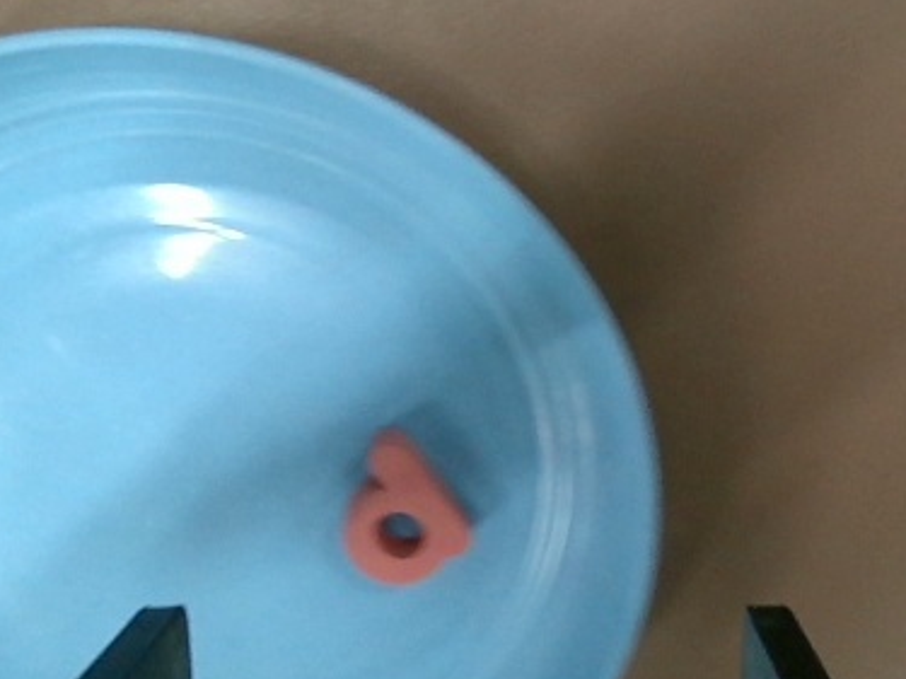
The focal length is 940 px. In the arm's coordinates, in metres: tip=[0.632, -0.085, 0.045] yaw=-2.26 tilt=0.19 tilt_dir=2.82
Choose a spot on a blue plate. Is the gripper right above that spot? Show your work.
Blue plate: pixel (37, 288)
Spot straight below the gripper: (468, 504)
Offset right in the picture ≈ -0.086 m
Offset up in the picture ≈ 0.052 m
Picture right, in the arm's axes = (cos(yaw), sin(yaw)) = (cos(-2.26), sin(-2.26)) = (-0.636, -0.772)
Picture up, in the arm's axes = (-sin(yaw), cos(yaw)) = (0.772, -0.636)
Move = offset right × picture right + offset up × picture up = -0.086 × (-0.636, -0.772) + 0.052 × (0.772, -0.636) = (0.095, 0.033) m
Target = tip + move = (0.632, -0.085) + (0.095, 0.033) = (0.727, -0.052) m
Distance to move = √(0.095² + 0.033²) = 0.101 m
Lined up (within 0.02 m)? 0.101 ≥ 0.02, so no
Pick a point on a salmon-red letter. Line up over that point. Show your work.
Salmon-red letter: pixel (402, 515)
Spot straight below the gripper: (468, 504)
Offset right in the picture ≈ -0.014 m
Offset up in the picture ≈ -0.003 m
Picture right, in the arm's axes = (cos(yaw), sin(yaw)) = (cos(-2.26), sin(-2.26)) = (-0.636, -0.772)
Picture up, in the arm's axes = (-sin(yaw), cos(yaw)) = (0.772, -0.636)
Move = offset right × picture right + offset up × picture up = -0.014 × (-0.636, -0.772) + (-0.003) × (0.772, -0.636) = (0.007, 0.013) m
Target = tip + move = (0.632, -0.085) + (0.007, 0.013) = (0.639, -0.072) m
Distance to move = √(0.007² + 0.013²) = 0.015 m
Lined up to begin with (within 0.02 m)? 0.015 < 0.02, so yes
